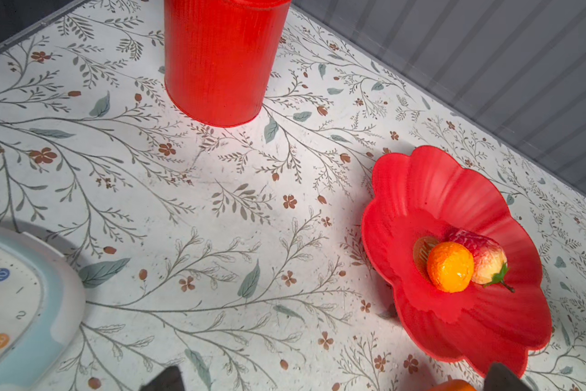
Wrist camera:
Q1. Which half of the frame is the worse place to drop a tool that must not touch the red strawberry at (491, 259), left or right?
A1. Right.

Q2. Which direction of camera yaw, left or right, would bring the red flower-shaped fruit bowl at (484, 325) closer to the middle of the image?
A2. Right.

